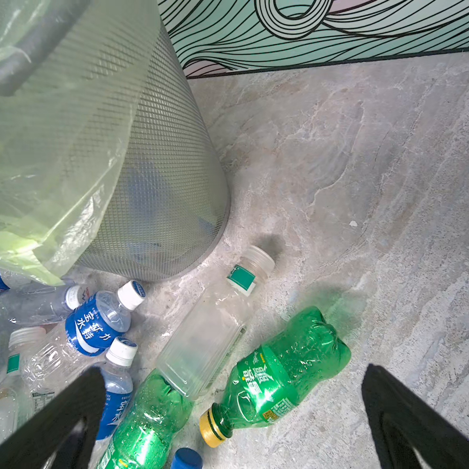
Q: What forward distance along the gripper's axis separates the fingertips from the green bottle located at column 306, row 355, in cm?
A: 10.8cm
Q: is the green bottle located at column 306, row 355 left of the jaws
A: No
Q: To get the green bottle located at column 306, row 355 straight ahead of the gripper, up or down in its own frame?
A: Down
